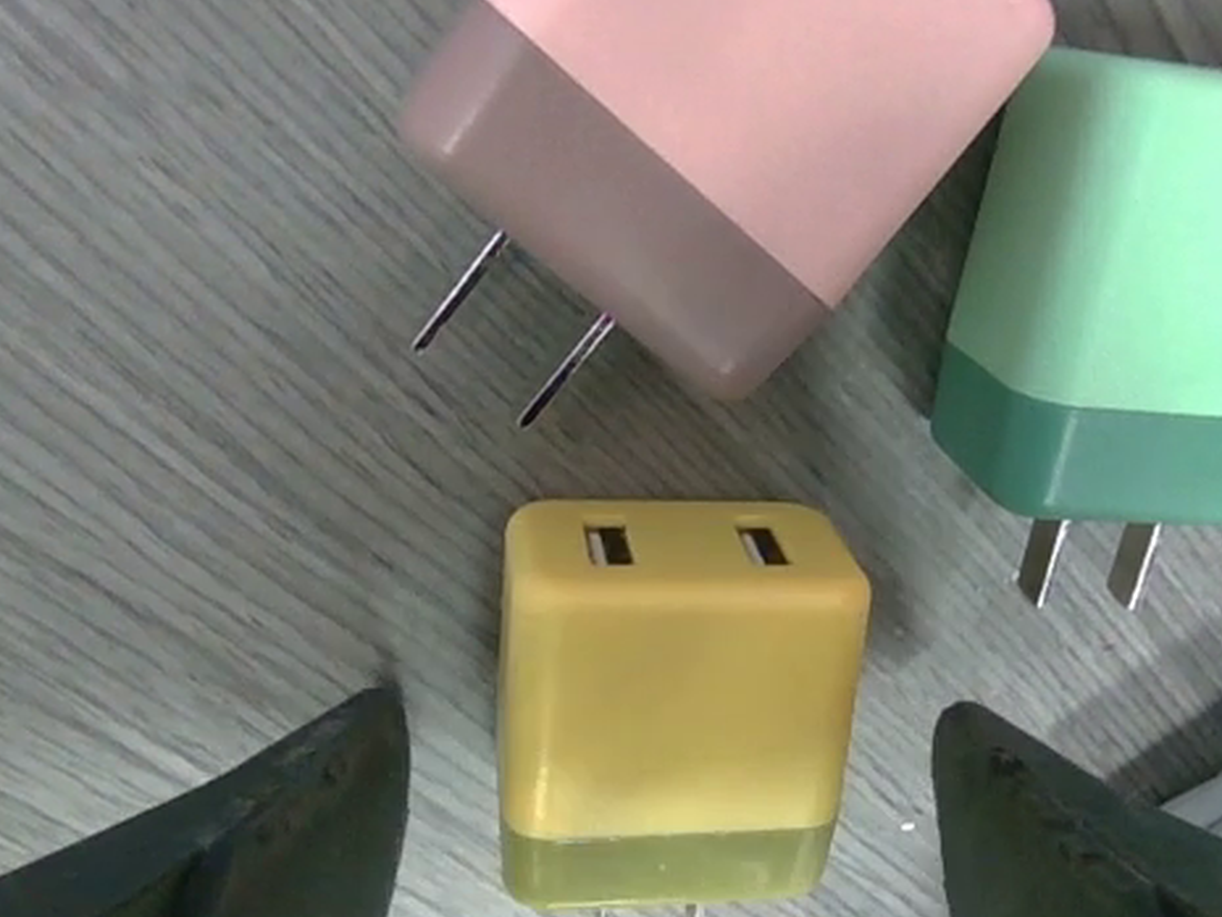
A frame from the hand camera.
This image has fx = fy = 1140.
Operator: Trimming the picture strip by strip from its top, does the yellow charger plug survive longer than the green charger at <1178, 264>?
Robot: yes
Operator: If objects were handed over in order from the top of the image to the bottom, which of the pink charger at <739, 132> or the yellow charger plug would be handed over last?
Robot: the yellow charger plug
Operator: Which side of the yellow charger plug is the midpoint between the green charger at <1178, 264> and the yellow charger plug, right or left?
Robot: right
